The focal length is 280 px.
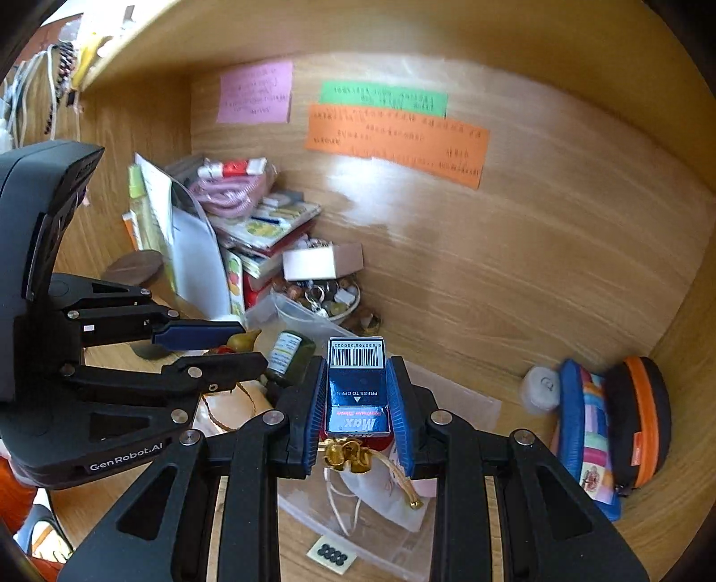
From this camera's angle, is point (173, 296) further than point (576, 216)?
Yes

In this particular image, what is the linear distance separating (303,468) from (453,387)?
0.609 ft

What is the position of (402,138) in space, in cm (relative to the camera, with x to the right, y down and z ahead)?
(5.0, -16.4, 24.9)

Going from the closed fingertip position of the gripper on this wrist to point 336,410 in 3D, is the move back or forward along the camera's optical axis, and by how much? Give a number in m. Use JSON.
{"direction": "back", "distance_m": 0.020}

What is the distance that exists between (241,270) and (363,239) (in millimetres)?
150

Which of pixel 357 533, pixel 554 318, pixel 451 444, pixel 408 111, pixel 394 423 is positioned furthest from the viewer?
pixel 554 318

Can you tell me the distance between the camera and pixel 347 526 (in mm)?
172

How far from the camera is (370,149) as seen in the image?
27.0 cm

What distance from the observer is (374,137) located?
261 mm

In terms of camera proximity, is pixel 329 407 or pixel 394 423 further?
pixel 329 407

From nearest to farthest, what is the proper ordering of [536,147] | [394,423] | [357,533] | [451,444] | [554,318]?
[451,444]
[394,423]
[357,533]
[536,147]
[554,318]

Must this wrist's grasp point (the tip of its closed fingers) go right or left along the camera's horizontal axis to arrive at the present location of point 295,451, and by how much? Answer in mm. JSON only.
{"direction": "left", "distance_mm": 18}

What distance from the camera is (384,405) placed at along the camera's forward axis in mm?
108

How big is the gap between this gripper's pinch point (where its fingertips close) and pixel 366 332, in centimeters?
23.1

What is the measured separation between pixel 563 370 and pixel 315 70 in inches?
18.38

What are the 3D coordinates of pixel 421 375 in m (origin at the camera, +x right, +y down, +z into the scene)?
(0.059, 0.068, 0.229)

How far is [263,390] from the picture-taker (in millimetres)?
221

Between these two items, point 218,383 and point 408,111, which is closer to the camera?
point 218,383

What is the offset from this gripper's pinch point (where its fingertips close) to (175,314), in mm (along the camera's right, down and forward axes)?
(-102, -27, 3)

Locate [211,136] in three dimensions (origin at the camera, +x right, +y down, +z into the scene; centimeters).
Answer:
(-22.9, -26.0, 34.9)

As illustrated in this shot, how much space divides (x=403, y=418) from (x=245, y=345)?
0.108 meters

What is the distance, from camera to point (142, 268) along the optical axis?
0.239m

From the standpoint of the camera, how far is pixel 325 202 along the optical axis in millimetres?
332

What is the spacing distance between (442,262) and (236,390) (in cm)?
24.8

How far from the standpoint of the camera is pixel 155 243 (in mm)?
316

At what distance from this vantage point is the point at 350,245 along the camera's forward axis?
0.316 m
